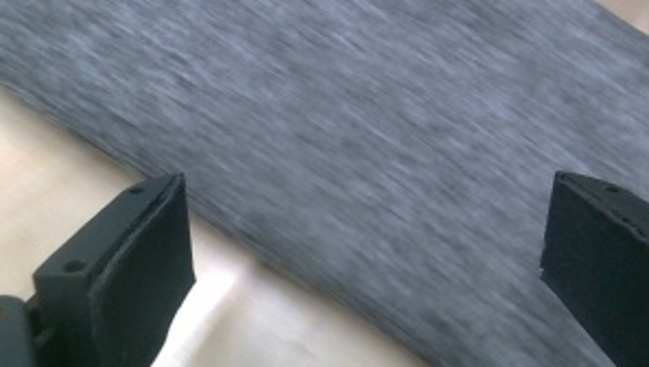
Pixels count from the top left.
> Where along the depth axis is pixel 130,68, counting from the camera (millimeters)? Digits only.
153
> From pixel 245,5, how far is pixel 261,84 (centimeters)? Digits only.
3.8
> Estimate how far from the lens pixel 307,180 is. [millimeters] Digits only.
131
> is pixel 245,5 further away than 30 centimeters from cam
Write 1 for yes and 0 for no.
0
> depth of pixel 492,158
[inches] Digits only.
5.6
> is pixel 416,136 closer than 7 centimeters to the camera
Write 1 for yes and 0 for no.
0
